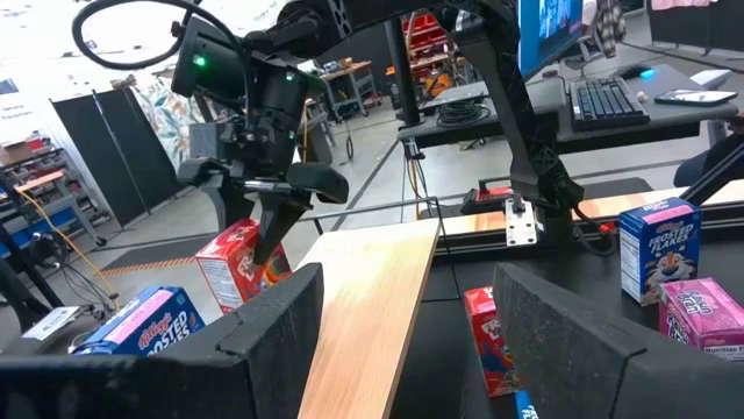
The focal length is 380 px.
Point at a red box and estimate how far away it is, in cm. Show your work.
Position in the image: (500, 371)
Opposite edges: (474, 289), (506, 393)
Apparent span = √((506 − 474)² + (393 − 289)²) = 109 px
True span ≈ 12.7 cm
Distance = focal length × true span / apparent span = 380 × 12.7 / 109 = 44.3 cm
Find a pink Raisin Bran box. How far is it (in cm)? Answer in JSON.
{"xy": [701, 314], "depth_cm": 30.5}
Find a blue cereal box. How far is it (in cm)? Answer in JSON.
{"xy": [659, 226], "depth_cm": 43.6}
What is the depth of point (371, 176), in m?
3.737
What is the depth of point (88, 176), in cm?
423.7
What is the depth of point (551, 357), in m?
0.077
